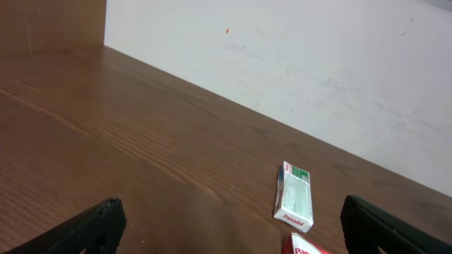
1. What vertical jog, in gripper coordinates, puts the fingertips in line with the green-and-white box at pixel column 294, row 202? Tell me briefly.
It's 16.7 cm down.
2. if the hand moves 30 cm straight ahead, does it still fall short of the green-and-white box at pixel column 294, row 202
no
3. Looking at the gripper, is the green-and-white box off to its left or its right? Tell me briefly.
Right!
